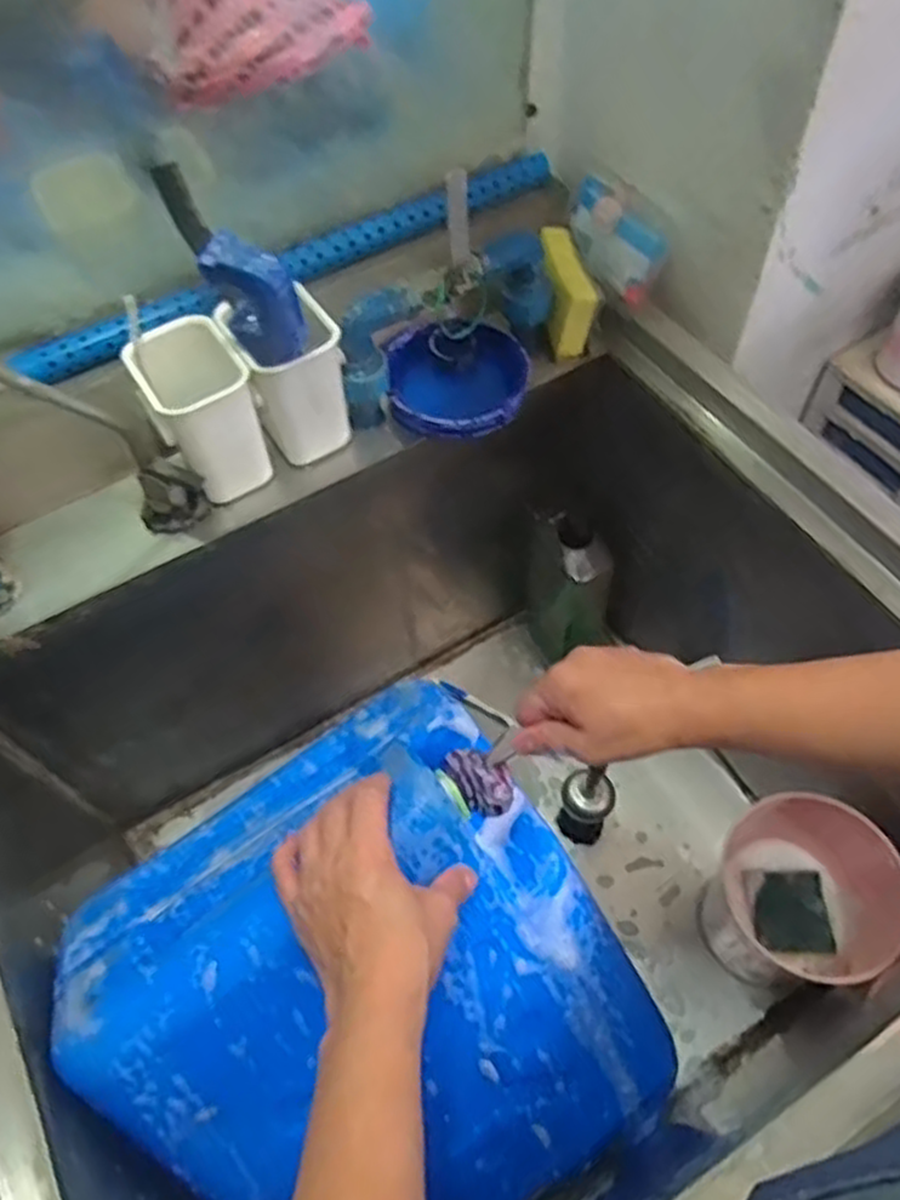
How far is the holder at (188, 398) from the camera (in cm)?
61.6
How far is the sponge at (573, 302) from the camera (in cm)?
69.3
